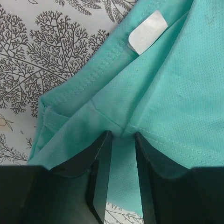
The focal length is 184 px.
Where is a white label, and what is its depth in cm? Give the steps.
Position in the image: (145, 32)
Endpoints: (130, 48), (164, 18)
Apparent size = sqrt((164 - 130)**2 + (48 - 18)**2) = 45 px
True size ~ 2.9 cm
Distance from the camera = focal length * true size / apparent size = 184 * 2.9 / 45 = 11.9 cm
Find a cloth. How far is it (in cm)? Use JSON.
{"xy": [202, 84], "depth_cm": 14.1}
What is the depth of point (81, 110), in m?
0.139
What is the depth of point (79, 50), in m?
0.129
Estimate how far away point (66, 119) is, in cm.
14.3
